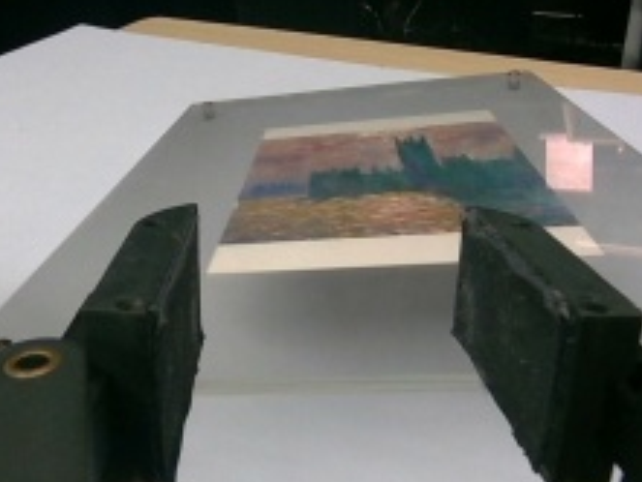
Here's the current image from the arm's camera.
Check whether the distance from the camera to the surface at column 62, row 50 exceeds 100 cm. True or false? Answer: false
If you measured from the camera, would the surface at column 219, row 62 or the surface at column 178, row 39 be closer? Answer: the surface at column 219, row 62
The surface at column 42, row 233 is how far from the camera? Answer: approximately 35.7 cm
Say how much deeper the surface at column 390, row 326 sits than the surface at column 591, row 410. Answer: approximately 9.6 cm
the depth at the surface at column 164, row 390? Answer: approximately 7.4 cm
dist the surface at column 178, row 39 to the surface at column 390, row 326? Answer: approximately 59.7 cm
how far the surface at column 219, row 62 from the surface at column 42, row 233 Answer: approximately 26.3 cm
